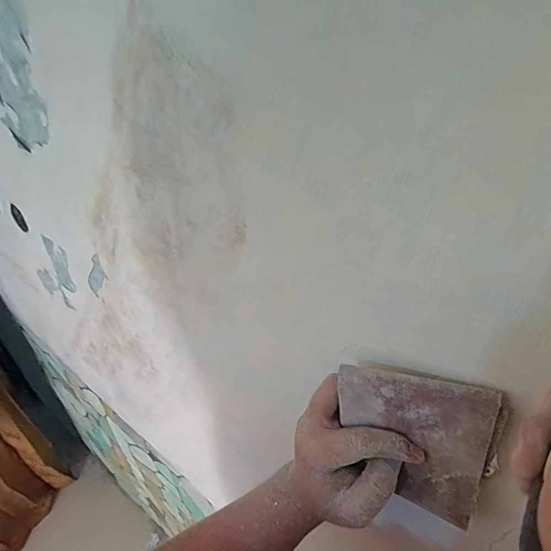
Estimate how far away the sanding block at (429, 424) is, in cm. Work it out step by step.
Edges: (339, 421), (505, 421)
Actual size ≈ 12.1 cm
Apparent size = 505 - 339 = 166 px
Focal length ≈ 350 px
Distance from the camera = focal length * actual size / apparent size = 350 * 12.1 / 166 = 25.5 cm
